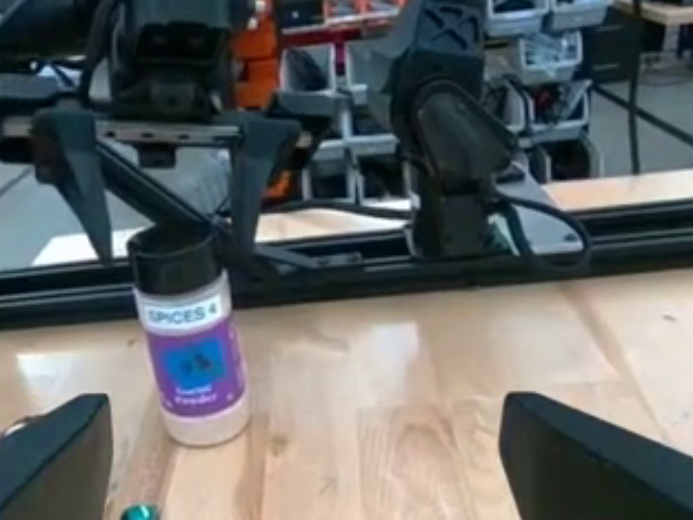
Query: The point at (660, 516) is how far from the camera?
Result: 7.6 centimeters
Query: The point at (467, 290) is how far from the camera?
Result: 51.2 centimeters
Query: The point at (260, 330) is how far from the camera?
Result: 48.1 centimeters
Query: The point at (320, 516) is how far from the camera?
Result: 31.9 centimeters
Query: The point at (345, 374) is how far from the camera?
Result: 42.6 centimeters
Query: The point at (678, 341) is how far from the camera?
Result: 43.3 centimeters
